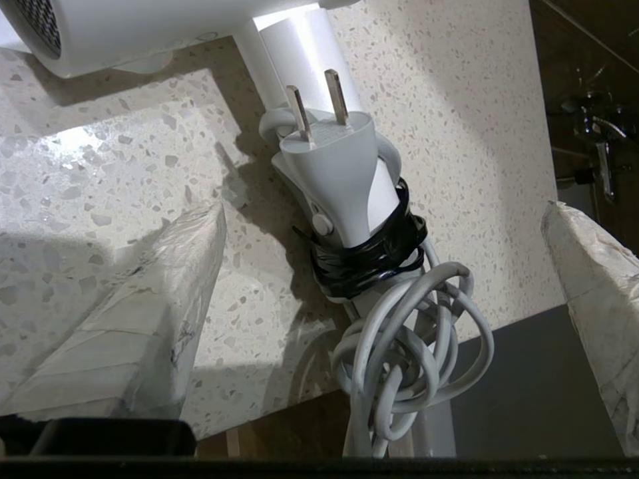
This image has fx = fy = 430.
**Between the spot at (x=492, y=301) and the spot at (x=434, y=203), how far is it? (in centimetres)**
7.5 centimeters

**Depth reading at the spot at (x=442, y=70)? (in centimetres)**
25.4 centimeters

**Which is farther from the spot the photo was taken from, the spot at (x=492, y=301) or the spot at (x=386, y=107)?**
the spot at (x=492, y=301)

**Is the spot at (x=578, y=51) further away from the camera than the spot at (x=508, y=183)? Reply YES or NO.**
YES

